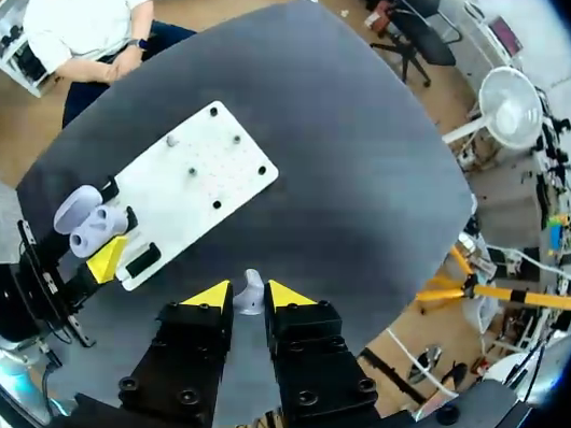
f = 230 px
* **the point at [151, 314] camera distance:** 28.5 centimetres
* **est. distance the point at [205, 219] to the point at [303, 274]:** 16.4 centimetres
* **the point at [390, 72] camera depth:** 40.5 centimetres
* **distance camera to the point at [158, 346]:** 6.2 centimetres
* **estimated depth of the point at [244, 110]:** 33.3 centimetres
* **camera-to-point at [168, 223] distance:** 29.4 centimetres
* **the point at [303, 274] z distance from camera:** 33.4 centimetres
